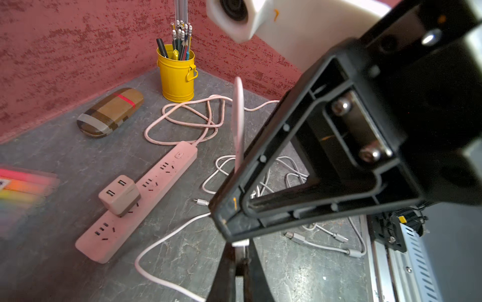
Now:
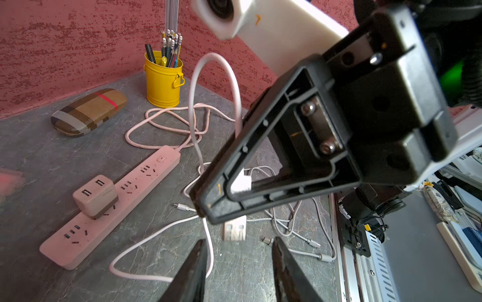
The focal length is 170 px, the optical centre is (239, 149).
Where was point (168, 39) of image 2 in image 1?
[178, 31]
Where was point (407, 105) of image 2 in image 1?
moved
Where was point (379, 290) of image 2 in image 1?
[417, 288]
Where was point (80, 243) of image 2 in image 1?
[109, 239]
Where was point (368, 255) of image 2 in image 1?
[404, 250]
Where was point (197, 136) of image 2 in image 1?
[213, 129]
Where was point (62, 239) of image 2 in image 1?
[93, 236]
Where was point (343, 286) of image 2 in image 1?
[375, 284]
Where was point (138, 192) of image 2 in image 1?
[159, 189]
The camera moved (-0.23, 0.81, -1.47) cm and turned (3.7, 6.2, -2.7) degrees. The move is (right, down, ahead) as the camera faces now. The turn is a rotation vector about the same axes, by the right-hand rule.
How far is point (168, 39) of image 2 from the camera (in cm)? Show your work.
Match in image 1: (178, 31)
Lens distortion: small, but non-square pixels can throw off triangulation
Depth by eye ≈ 39.0 cm
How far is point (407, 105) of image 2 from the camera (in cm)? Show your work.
Match in image 1: it moved, so can't triangulate
Depth by eye ≈ 6.8 cm
